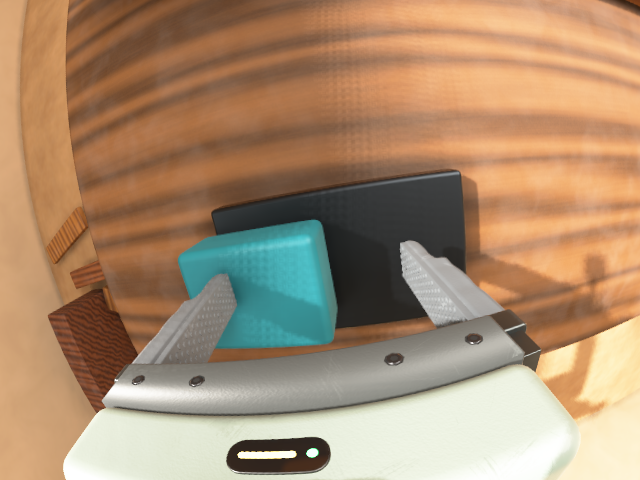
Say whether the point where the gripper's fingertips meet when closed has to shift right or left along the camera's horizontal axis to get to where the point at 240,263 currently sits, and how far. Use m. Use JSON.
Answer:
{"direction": "left", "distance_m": 0.047}

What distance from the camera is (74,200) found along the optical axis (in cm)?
115.6

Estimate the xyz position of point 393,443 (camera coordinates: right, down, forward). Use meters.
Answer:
(0.012, 0.035, 0.041)

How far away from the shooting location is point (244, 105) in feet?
0.732

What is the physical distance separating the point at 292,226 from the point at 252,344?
0.293 feet

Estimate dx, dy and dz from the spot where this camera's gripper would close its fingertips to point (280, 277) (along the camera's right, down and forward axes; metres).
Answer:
(-0.021, 0.000, -0.004)

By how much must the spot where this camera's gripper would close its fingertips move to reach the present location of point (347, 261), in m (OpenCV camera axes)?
(0.024, -0.006, 0.041)

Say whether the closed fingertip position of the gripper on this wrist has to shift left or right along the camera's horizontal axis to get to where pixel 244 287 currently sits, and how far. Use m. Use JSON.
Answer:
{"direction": "left", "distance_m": 0.046}

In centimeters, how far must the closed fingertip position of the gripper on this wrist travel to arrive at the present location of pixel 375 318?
8.4

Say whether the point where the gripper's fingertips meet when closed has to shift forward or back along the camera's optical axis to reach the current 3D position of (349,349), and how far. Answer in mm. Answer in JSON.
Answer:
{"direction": "back", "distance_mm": 113}

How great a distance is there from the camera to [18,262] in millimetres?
1077

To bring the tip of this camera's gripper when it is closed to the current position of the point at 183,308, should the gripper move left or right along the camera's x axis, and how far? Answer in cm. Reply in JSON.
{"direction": "left", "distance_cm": 6.8}

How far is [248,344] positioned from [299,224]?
94mm

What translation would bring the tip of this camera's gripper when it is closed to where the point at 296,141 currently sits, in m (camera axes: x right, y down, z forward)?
(-0.016, -0.102, 0.044)

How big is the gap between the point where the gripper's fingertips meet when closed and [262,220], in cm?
6.9

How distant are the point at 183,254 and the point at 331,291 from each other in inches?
4.28

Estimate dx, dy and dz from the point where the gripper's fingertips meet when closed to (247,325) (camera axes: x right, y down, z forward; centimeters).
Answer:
(-4.7, 3.6, 1.0)

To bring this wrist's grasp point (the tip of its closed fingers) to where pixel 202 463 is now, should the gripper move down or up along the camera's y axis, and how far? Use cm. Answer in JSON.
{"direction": "down", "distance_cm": 1.8}

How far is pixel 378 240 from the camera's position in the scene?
218 mm

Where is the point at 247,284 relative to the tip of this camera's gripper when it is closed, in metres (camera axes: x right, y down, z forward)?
(-0.044, 0.006, 0.000)
